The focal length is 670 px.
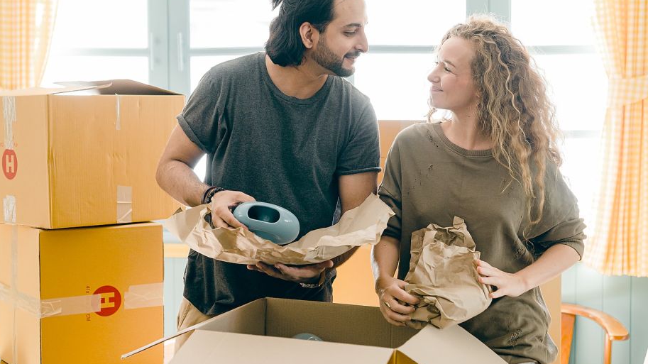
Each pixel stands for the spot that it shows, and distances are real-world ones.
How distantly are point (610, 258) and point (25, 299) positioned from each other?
219 cm

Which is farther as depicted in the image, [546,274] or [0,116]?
[0,116]

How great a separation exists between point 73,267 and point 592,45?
2.33 metres

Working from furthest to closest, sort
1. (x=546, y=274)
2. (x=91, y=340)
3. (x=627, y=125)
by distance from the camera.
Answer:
(x=627, y=125) > (x=91, y=340) > (x=546, y=274)

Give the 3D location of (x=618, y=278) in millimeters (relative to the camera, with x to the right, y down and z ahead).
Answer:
(1242, 407, 2811)

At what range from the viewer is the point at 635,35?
2.65m

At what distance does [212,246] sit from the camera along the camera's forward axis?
1102 millimetres

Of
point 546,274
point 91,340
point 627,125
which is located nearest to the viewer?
point 546,274

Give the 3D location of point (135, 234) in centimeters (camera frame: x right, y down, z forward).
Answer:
(-47, 13, 168)

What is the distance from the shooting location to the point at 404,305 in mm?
1097

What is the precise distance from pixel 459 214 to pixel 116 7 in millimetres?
2260

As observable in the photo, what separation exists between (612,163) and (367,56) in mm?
1139

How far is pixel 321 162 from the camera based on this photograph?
1431 millimetres

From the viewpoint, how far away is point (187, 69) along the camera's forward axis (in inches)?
118

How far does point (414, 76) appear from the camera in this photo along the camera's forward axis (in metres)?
3.01

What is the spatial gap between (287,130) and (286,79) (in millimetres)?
114

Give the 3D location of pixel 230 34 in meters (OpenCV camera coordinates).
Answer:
(-0.42, -0.67, 3.02)

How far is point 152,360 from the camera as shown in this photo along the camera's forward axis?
1708mm

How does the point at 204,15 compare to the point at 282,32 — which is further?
the point at 204,15

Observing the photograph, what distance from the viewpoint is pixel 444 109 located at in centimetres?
142

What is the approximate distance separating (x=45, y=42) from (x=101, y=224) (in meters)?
1.48

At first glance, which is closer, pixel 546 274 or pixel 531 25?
pixel 546 274

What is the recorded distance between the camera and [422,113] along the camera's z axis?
2969 mm
